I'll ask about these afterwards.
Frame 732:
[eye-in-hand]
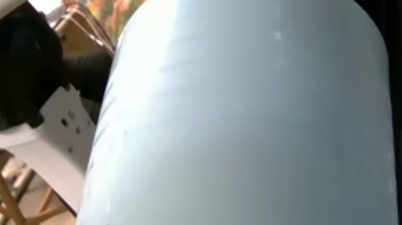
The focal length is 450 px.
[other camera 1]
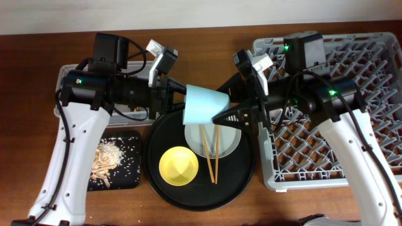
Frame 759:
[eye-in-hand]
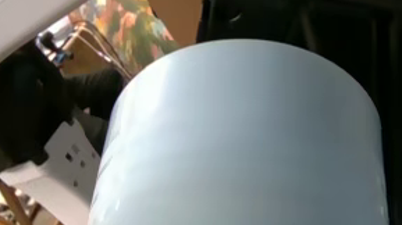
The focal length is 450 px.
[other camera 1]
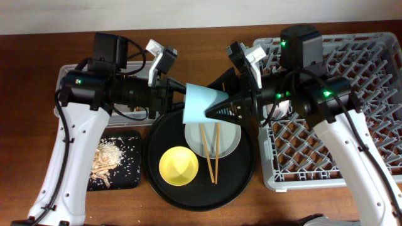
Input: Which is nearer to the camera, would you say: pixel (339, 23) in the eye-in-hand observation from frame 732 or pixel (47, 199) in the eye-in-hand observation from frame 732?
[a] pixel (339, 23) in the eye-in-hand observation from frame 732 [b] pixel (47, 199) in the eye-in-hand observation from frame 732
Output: [a]
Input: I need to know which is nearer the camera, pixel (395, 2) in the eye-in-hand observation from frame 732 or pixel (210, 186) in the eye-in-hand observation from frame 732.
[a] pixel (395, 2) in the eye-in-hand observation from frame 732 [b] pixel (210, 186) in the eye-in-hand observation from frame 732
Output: [b]
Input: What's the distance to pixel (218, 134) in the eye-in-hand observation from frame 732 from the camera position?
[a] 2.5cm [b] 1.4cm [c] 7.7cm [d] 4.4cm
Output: [c]
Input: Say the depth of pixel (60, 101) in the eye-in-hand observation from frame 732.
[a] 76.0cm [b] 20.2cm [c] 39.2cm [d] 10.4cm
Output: [c]
